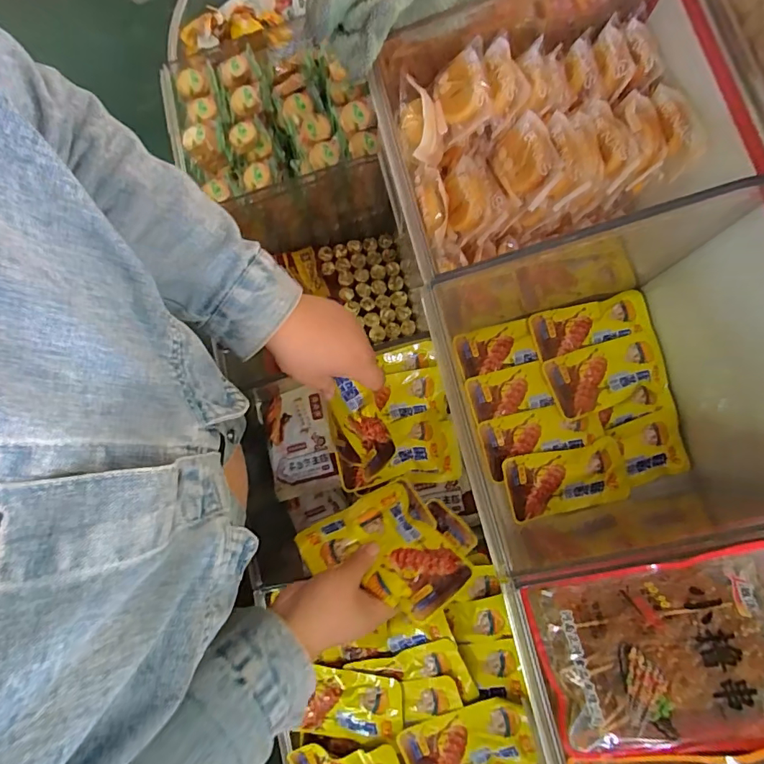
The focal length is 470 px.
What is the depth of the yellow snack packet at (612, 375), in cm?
53.7
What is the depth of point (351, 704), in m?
0.51
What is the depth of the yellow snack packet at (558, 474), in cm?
52.2
